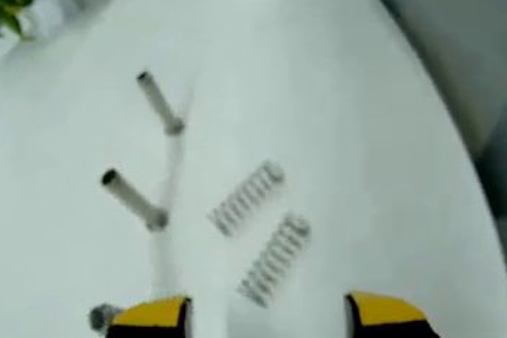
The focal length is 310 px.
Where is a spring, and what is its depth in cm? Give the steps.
Location: (249, 194)
Endpoints: (217, 227), (278, 166)
Apparent size = √((278 − 217)² + (227 − 166)²) = 86 px
True size ≈ 5.5 cm
Distance from the camera = focal length × true size ÷ apparent size = 310 × 5.5 ÷ 86 = 19.8 cm
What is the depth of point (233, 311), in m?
0.151
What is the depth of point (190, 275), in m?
0.167
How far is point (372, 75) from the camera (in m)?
0.234
